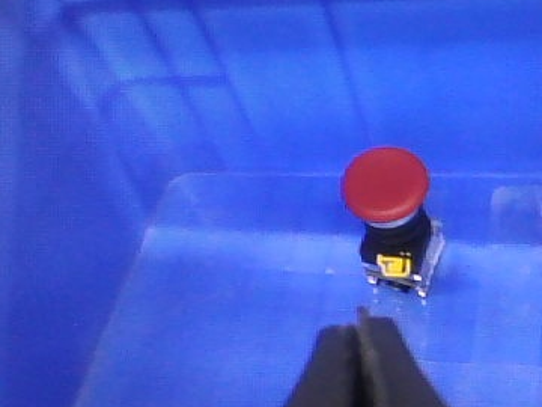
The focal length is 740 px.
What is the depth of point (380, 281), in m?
0.355
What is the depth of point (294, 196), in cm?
39.8
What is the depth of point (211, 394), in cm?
34.0
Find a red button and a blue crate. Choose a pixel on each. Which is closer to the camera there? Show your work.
Red button: pixel (384, 181), depth ~ 30.2 cm
Blue crate: pixel (113, 238), depth ~ 37.9 cm
Compare the depths: 30.2 < 37.9
Closer: red button
